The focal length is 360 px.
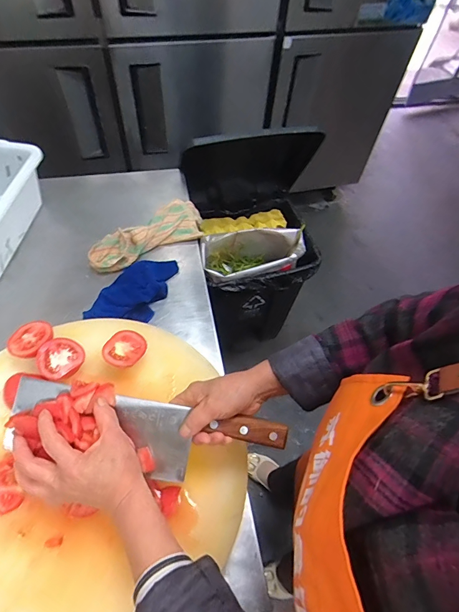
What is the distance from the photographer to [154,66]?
1.224m

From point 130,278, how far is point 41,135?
41.44 inches

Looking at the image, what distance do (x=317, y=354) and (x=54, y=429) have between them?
1.034 feet

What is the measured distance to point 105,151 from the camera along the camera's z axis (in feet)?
4.634

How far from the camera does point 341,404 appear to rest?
13.62 inches

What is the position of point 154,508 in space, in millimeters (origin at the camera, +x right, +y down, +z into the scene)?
(-80, 218, 386)

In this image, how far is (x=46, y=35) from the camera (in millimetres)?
1116

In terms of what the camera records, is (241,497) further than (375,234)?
No

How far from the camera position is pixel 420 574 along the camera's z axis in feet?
0.658

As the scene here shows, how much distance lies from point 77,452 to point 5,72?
1.356 m

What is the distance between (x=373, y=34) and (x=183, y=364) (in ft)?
4.400

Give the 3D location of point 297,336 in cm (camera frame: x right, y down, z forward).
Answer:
(27.8, 12.7, 148.0)

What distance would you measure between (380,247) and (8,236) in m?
1.774

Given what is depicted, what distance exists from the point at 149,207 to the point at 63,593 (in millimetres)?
717

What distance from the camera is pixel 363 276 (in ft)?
6.301

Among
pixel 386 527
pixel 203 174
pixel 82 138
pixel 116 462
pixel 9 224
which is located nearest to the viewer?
pixel 386 527

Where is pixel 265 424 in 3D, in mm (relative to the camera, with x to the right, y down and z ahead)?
(45, 149, 451)

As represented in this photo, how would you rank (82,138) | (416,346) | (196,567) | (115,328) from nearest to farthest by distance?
(416,346), (196,567), (115,328), (82,138)

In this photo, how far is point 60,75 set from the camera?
1197 millimetres

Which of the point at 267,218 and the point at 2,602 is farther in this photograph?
the point at 267,218

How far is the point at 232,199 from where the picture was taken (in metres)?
1.183

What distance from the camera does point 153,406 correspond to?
457 millimetres

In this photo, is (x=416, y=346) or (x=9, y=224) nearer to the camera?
(x=416, y=346)
